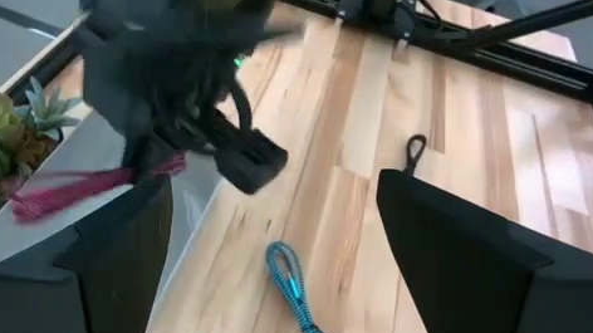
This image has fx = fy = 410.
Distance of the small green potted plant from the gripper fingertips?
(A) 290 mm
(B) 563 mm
A
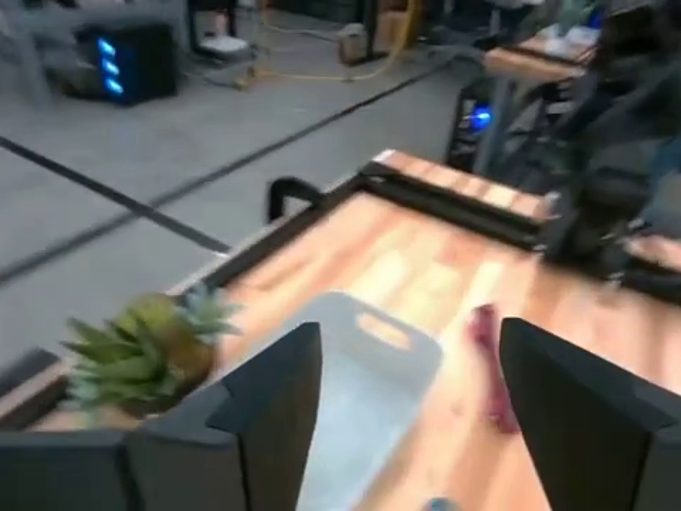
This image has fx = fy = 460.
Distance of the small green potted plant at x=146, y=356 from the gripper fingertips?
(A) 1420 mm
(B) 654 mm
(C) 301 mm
C
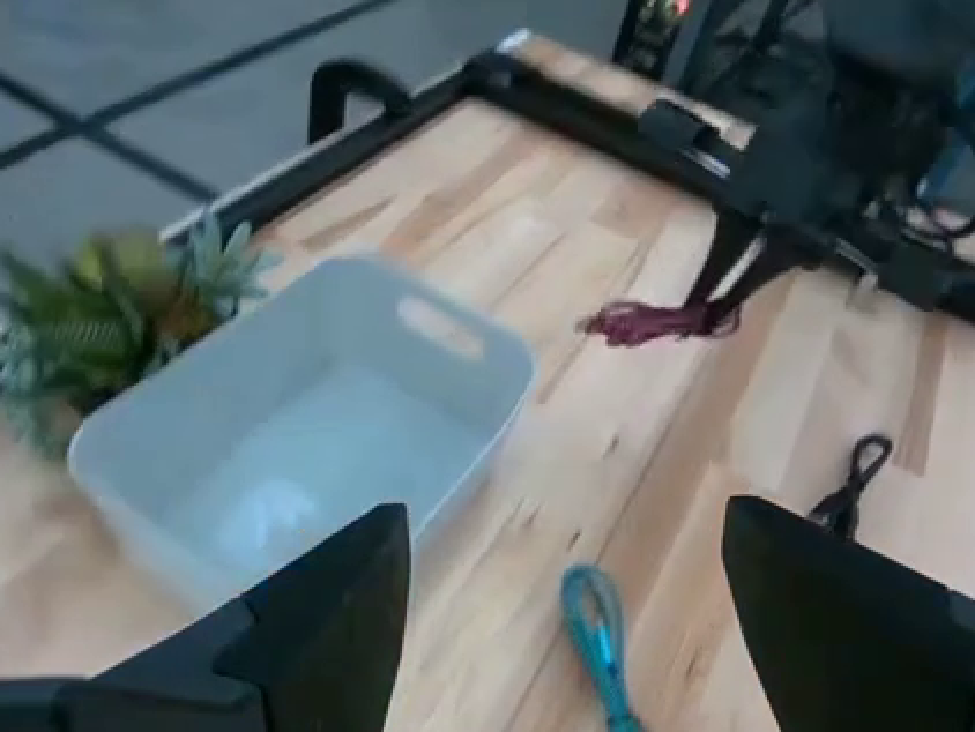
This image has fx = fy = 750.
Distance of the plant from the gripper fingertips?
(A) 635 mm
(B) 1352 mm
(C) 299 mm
C
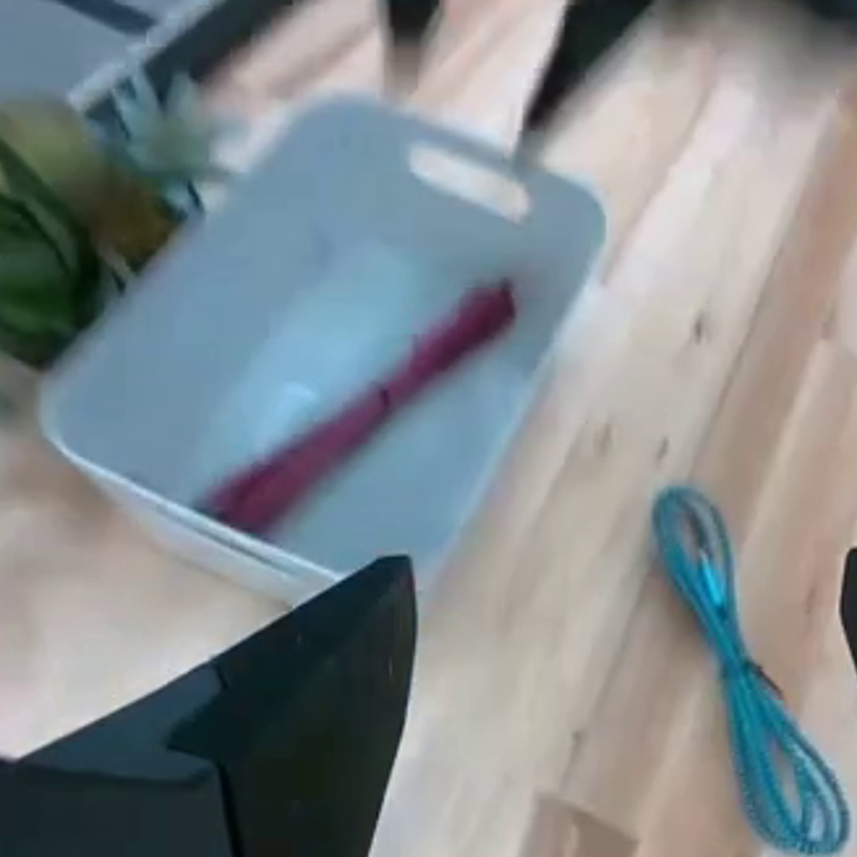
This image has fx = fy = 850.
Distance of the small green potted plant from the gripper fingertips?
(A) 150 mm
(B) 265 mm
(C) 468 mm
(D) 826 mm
B
